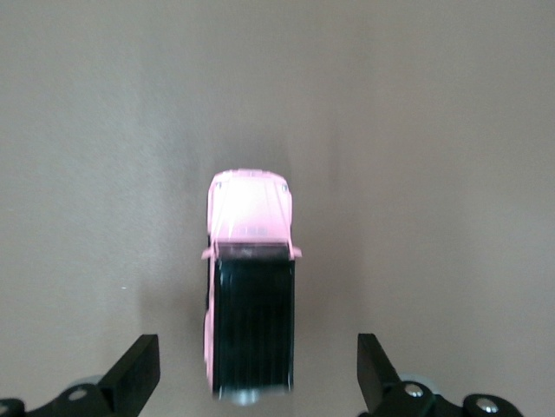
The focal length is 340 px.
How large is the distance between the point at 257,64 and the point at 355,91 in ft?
0.244

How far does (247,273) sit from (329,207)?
10.4 cm

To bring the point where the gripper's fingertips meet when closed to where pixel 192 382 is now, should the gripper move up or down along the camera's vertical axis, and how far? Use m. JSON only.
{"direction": "down", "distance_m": 0.050}

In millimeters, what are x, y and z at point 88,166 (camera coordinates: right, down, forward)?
(-122, -29, 213)

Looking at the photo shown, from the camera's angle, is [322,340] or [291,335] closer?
[291,335]

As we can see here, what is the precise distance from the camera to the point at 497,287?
0.874 feet

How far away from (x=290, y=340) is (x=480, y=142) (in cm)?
22.2

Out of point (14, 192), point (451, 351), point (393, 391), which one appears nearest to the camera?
point (393, 391)

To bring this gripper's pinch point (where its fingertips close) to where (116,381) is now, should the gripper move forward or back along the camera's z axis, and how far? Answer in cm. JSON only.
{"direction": "back", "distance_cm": 5.0}

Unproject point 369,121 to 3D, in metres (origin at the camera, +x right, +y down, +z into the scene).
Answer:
(0.067, -0.068, 0.250)

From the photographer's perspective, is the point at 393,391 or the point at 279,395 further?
the point at 279,395

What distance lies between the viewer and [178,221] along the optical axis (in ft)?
0.729

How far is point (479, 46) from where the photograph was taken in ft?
0.884

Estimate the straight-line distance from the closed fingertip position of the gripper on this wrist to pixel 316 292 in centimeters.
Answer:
8.3

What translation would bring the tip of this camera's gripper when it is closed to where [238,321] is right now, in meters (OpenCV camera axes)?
(-0.009, -0.012, -0.009)

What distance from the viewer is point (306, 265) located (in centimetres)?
23.8

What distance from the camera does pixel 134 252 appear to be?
217mm

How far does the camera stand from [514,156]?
0.273 metres

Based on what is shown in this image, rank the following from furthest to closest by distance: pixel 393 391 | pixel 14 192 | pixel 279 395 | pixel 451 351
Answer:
pixel 451 351
pixel 279 395
pixel 14 192
pixel 393 391

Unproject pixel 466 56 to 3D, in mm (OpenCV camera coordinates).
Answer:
(150, -124, 267)

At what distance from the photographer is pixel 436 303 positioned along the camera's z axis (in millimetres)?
256

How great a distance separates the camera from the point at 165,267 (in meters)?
0.220

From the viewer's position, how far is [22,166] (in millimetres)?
206

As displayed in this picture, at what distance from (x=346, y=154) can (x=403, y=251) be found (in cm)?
8.5

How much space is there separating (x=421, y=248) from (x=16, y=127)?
28.6 cm

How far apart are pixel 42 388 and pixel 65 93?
7.23 inches
